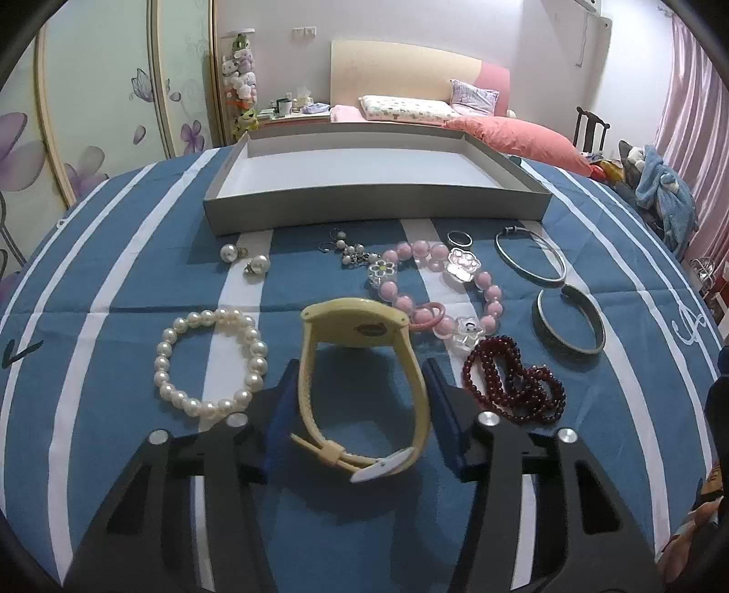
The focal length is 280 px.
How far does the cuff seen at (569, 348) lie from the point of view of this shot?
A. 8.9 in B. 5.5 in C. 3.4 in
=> B
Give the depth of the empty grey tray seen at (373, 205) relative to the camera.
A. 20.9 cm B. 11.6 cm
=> A
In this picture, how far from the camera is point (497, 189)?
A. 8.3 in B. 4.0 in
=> A
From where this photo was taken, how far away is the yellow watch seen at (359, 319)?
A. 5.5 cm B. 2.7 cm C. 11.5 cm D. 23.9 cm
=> C
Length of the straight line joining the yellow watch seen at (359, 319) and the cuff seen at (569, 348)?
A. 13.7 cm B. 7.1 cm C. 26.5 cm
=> A
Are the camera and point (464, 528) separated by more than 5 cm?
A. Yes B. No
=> A
